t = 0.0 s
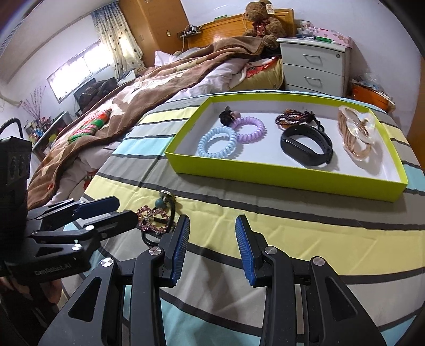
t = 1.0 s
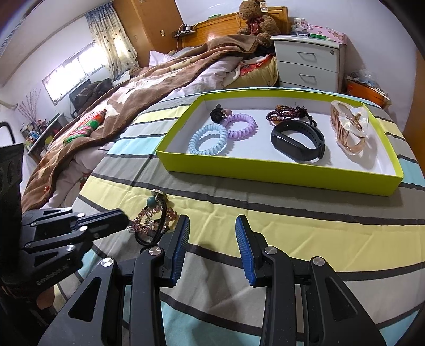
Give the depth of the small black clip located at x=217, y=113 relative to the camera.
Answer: approximately 0.219 m
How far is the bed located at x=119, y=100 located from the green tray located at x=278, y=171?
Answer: approximately 1.040 m
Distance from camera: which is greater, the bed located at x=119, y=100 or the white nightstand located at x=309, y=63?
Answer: the bed
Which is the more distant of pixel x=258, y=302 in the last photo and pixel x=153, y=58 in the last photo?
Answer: pixel x=153, y=58 in the last photo
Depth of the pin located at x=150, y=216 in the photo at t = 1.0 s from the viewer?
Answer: approximately 0.160 m
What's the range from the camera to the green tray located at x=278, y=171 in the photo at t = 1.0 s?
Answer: approximately 0.133 m
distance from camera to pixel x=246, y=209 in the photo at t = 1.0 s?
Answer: approximately 0.142 m
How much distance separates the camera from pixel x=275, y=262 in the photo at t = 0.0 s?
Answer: approximately 0.067 m
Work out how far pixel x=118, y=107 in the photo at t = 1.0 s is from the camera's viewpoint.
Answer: approximately 0.747 m
